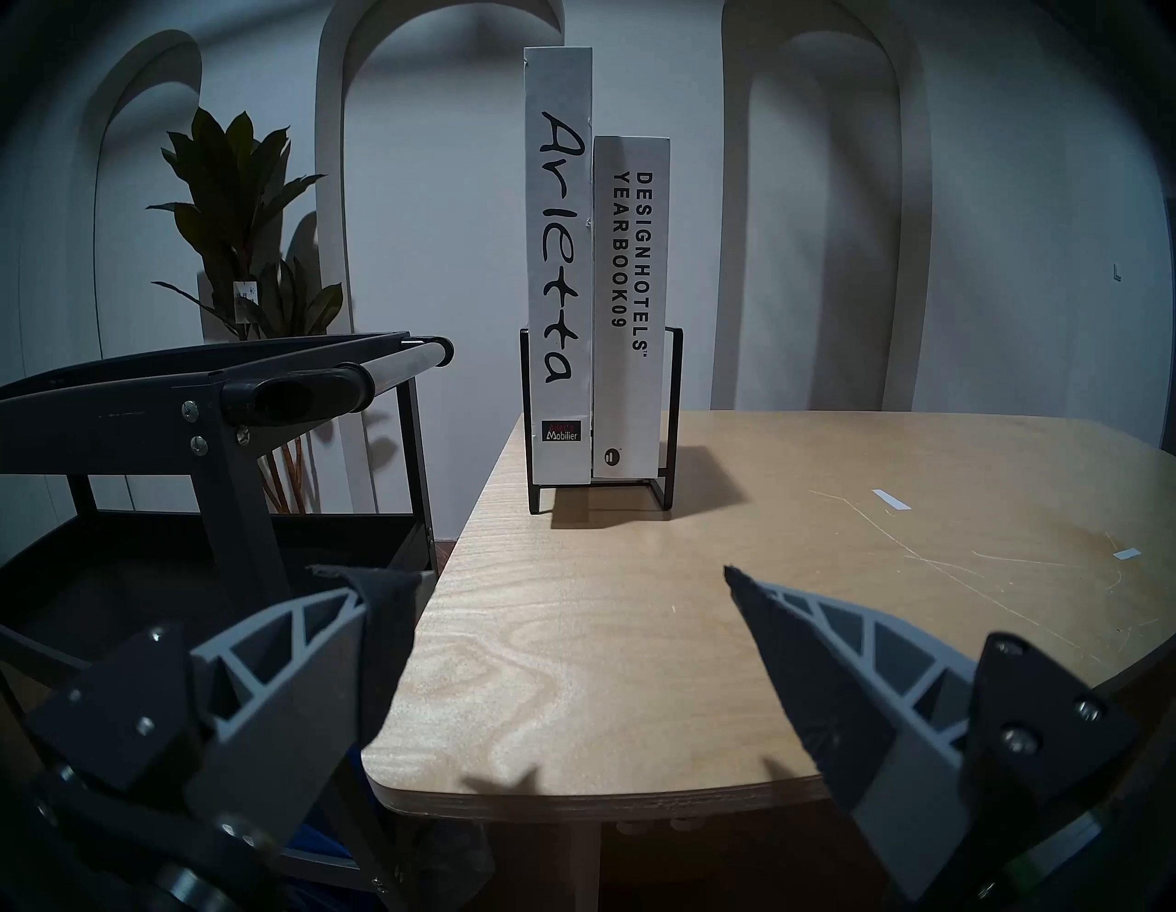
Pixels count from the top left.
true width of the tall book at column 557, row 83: 3.9 cm
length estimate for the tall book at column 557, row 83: 26.9 cm
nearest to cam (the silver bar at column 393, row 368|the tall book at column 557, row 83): the tall book
